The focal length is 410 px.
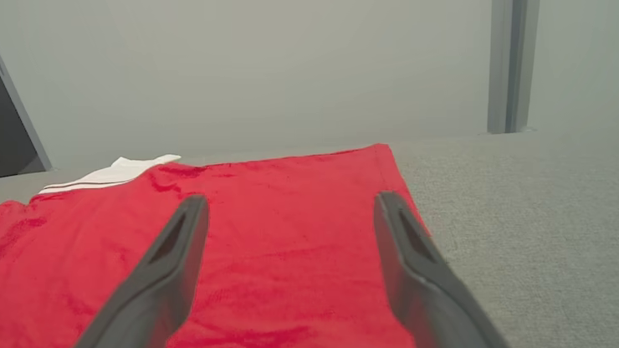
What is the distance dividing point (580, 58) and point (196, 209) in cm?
76.6

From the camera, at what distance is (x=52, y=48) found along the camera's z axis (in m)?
0.784

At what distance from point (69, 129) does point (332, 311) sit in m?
0.844

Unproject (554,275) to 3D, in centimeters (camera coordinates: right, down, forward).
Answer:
(14.9, 6.2, 26.0)

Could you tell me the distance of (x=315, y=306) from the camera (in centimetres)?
25.5

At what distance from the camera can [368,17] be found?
687 mm

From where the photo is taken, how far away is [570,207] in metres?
0.320

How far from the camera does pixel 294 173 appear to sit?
1.385ft

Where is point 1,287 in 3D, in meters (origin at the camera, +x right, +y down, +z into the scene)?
(-0.244, 0.090, 0.309)

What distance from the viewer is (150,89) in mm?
800

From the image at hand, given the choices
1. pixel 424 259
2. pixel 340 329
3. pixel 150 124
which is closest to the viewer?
pixel 424 259

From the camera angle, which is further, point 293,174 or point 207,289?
point 293,174

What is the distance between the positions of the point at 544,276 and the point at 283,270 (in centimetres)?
16.5

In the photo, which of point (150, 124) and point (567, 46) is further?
point (150, 124)

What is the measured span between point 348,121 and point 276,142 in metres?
0.147

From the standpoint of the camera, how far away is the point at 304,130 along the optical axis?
0.799 m

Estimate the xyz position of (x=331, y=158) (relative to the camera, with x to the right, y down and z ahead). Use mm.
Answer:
(23, -16, 445)

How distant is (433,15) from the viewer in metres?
0.673

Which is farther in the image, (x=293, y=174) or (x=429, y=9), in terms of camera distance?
(x=429, y=9)

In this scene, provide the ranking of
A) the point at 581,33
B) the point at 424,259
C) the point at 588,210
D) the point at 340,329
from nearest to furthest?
1. the point at 424,259
2. the point at 340,329
3. the point at 588,210
4. the point at 581,33

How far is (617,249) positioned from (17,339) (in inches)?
15.71

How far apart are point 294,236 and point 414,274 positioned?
243 mm

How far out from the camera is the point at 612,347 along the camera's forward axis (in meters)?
0.215
